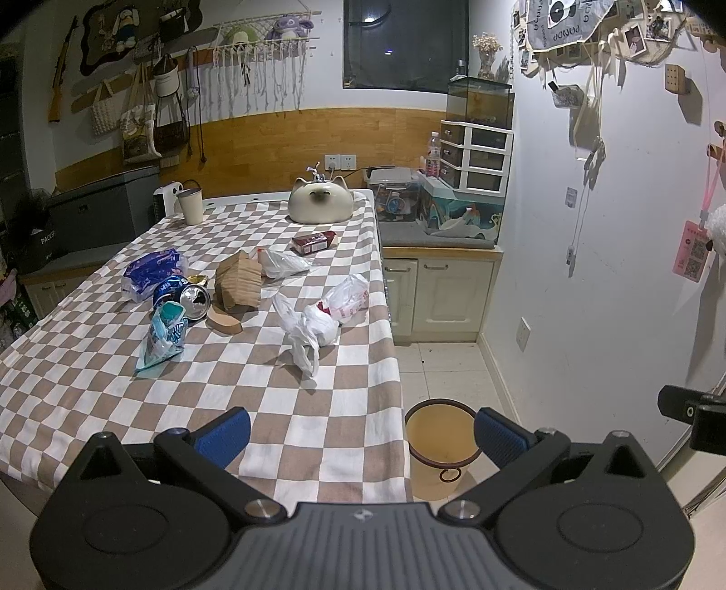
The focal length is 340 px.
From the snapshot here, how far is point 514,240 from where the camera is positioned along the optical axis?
4.056 ft

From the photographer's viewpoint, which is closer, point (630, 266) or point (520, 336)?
point (630, 266)

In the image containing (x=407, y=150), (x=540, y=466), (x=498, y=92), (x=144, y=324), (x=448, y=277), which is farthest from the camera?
(x=407, y=150)

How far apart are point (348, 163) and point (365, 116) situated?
28.5 cm

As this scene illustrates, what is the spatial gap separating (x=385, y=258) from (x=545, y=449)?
4.415 feet

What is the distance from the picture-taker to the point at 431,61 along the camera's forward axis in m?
1.40

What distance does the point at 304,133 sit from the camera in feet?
5.22

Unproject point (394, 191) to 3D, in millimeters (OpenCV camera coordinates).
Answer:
(148, -637, 1451)

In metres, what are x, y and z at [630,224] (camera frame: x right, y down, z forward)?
(0.619, -0.248, 0.571)

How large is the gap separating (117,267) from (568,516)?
0.96m

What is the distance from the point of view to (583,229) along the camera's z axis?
2.537 feet

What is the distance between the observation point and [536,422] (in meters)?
1.06

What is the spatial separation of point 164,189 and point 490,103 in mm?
1651

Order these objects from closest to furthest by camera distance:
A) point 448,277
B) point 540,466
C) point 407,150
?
point 540,466 < point 448,277 < point 407,150

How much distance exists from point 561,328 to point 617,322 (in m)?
0.27

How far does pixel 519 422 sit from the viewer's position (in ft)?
3.88

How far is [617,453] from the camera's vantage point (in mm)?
75

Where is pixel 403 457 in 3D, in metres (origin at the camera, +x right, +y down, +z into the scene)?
(0.037, 0.114, 0.292)

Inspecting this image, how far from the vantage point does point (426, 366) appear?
154.9 centimetres

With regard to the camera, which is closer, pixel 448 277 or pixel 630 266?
pixel 630 266

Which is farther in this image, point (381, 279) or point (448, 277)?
point (448, 277)

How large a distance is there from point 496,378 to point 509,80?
1.31 meters

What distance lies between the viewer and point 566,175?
81.1 cm
